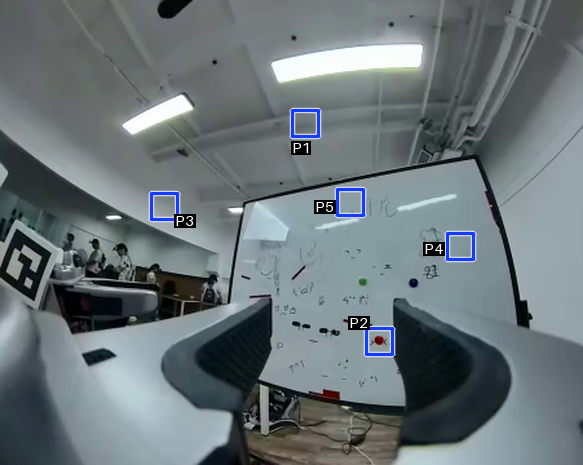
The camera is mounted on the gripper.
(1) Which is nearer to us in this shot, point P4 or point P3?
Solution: Point P4 is closer.
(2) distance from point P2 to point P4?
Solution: 420 millimetres or so.
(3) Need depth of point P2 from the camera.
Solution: 572 millimetres, roughly.
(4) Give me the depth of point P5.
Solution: The camera is 777 millimetres from point P5.
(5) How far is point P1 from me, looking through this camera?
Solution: That's 2541 millimetres.
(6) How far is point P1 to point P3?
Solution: Somewhere around 3471 millimetres.
